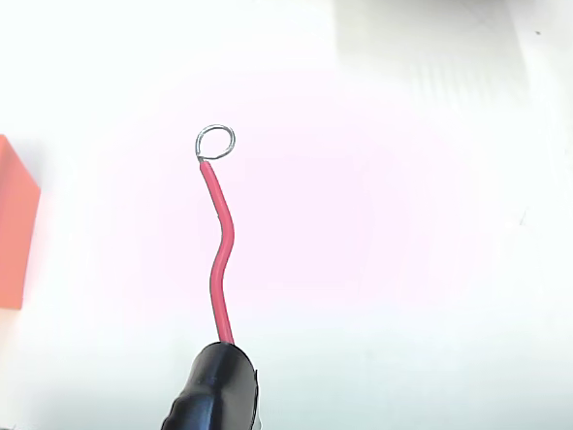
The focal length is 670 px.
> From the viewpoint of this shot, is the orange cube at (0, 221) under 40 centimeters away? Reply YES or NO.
YES
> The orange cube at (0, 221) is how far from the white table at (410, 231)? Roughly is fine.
~15 centimeters
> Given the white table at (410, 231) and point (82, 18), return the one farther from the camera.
point (82, 18)
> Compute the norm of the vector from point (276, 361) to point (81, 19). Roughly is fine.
~19 centimeters
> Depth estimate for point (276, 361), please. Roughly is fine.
~22 centimeters
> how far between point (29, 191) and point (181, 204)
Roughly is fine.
~6 centimeters
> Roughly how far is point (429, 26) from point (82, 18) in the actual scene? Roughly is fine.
~16 centimeters
